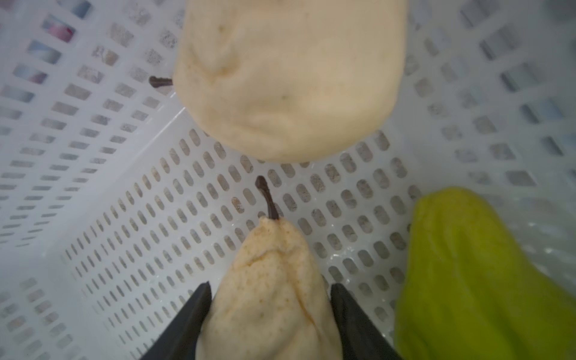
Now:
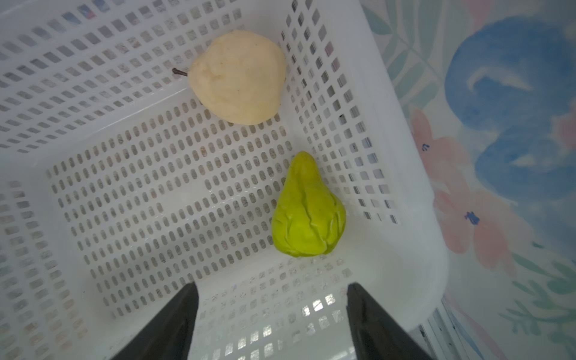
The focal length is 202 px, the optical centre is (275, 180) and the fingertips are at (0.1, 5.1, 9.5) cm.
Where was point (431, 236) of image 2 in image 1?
out of view
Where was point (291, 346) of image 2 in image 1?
out of view
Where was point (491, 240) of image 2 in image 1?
out of view
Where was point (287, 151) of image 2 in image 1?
[396, 180]
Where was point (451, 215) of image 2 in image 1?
out of view
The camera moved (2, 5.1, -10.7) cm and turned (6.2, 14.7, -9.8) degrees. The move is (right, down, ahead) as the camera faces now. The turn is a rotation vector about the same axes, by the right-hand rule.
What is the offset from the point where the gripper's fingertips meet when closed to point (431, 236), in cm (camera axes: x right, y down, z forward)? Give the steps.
Match in image 1: out of view, so can't triangulate
Estimated depth ~ 12.7 cm
Right of the camera ~ 9.9 cm
Down from the camera ~ 3.3 cm
Offset = (right, down, depth) - fingertips = (9.9, 3.3, 12.7) - (0.1, 5.1, 9.5) = (9.8, -1.8, 3.2) cm
Is that point where the fingertips would close? no
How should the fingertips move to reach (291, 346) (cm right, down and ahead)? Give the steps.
Match in image 1: out of view, so can't triangulate
Estimated depth ~ 14.0 cm
Right of the camera ~ 1.1 cm
Down from the camera ~ 10.8 cm
Offset = (right, down, depth) - fingertips = (1.1, 10.8, 14.0) - (0.1, 5.1, 9.5) = (1.0, 5.7, 4.5) cm
Is that point where the fingertips would close? no
